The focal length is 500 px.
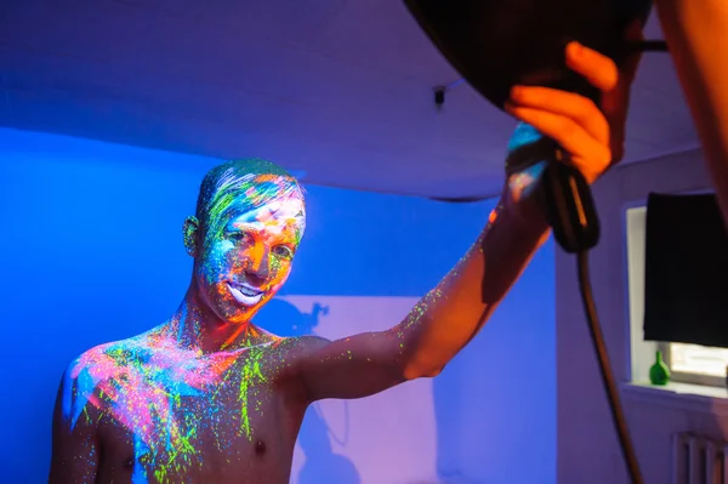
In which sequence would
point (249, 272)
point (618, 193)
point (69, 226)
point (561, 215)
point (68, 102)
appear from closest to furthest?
1. point (561, 215)
2. point (249, 272)
3. point (68, 102)
4. point (69, 226)
5. point (618, 193)

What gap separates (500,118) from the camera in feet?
7.59

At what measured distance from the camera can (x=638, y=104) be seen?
2.10 m

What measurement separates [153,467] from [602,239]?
9.34 ft

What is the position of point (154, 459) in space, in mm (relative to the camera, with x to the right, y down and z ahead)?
(-419, 434, 1009)

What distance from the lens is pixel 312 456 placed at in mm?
3271

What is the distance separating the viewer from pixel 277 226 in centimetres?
116

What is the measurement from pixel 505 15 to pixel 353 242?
3160 mm

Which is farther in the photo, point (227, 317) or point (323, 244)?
point (323, 244)

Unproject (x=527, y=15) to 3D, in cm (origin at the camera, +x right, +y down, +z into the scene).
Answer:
(13, -17, 39)

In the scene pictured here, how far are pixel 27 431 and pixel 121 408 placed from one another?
1848 mm

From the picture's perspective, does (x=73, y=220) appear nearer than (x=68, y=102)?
No

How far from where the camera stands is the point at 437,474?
3912 mm

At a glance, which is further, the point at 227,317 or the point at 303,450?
the point at 303,450

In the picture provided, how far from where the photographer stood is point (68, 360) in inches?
98.7

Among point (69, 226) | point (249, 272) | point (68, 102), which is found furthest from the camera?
point (69, 226)

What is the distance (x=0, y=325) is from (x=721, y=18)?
287 centimetres

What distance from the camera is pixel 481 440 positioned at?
13.1ft

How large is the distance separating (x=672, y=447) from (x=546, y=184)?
9.41 ft

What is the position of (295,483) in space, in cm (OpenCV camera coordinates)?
(-44, 153, 321)

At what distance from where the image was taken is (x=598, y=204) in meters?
3.13

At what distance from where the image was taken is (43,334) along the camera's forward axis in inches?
96.7

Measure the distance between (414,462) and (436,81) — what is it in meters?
2.95
